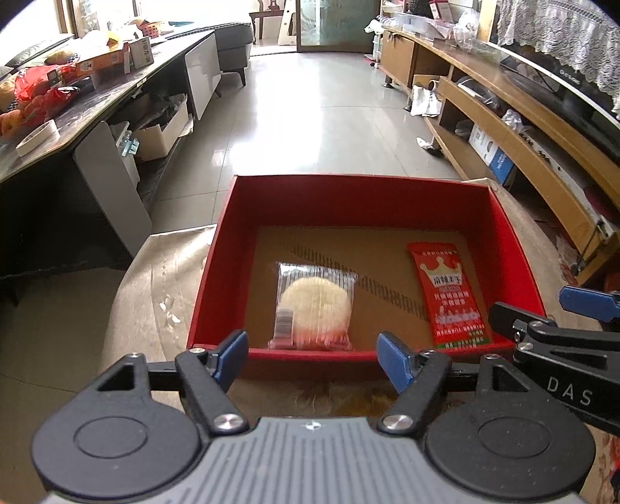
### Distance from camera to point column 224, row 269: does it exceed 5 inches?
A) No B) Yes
B)

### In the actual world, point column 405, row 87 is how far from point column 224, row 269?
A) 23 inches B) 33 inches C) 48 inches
C)

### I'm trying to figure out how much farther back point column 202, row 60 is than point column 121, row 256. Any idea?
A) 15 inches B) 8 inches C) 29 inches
A)

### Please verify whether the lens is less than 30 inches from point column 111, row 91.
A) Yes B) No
A)

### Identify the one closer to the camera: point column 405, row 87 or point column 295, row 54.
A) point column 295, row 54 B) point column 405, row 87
B)

